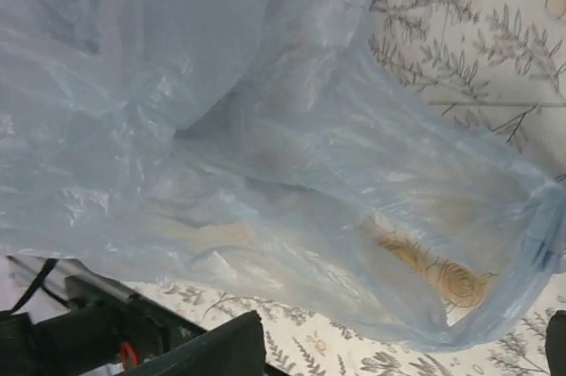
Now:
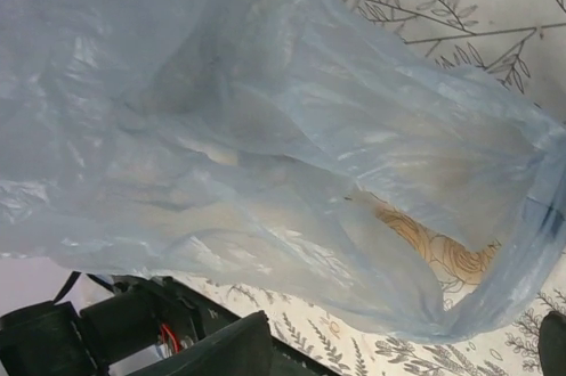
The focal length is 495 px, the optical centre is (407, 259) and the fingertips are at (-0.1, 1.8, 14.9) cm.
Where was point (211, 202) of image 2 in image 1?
[230, 221]
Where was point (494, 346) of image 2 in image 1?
[477, 362]
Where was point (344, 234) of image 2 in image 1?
[354, 257]
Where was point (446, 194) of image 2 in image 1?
[456, 227]
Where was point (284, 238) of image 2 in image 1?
[302, 257]
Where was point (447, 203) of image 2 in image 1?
[457, 235]
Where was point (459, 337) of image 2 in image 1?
[461, 346]
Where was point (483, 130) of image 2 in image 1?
[488, 179]
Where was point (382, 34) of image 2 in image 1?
[409, 94]
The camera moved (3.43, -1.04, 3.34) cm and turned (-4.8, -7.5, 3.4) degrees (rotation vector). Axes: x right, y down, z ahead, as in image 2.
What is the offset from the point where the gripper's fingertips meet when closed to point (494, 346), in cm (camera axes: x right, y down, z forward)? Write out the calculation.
Match in image 1: (477, 362)
Lens distortion: small
Corrected for the turn = (477, 362) rotated by (4.8, 7.5, -3.4) degrees = (548, 315)
Shift in x = 548 − 494 = 54 px
Pixels from centre = 548 − 407 = 141 px
Depth = (focal length × move right − pixels from centre × move ahead) ÷ shift = (495 × 3.43 − 141 × 3.34) ÷ 54 = (1697.85 − 470.94) ÷ 54 = 1226.91 ÷ 54 = 22.7 cm
Right of the camera = (x − centre x) × depth ÷ focal length = (494 − 407) × 22.7 ÷ 495 = 4.0 cm
Down from the camera = (y − centre y) × depth ÷ focal length = (346 − 259) × 22.7 ÷ 495 = 4.0 cm
Offset = (right, down, depth) − fingertips = (4.0, 4.0, 22.7) − (-0.1, 1.8, 14.9) = (4.1, 2.2, 7.8) cm
Between the fingers? no
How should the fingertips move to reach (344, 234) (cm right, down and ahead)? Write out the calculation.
Match in image 1: (354, 257)
Lens distortion: small
Corrected for the turn = (354, 257) rotated by (4.8, 7.5, -3.4) degrees = (418, 217)
Shift in x = 418 − 344 = 74 px
Pixels from centre = 418 − 407 = 11 px
Depth = (focal length × move right − pixels from centre × move ahead) ÷ shift = (495 × 3.43 − 11 × 3.34) ÷ 74 = (1697.85 − 36.74) ÷ 74 = 1661.11 ÷ 74 = 22.4 cm
Right of the camera = (x − centre x) × depth ÷ focal length = (344 − 407) × 22.4 ÷ 495 = -2.9 cm
Down from the camera = (y − centre y) × depth ÷ focal length = (234 − 259) × 22.4 ÷ 495 = -1.1 cm
Offset = (right, down, depth) − fingertips = (-2.9, -1.1, 22.4) − (-0.1, 1.8, 14.9) = (-2.8, -2.9, 7.5) cm
Between the fingers? no
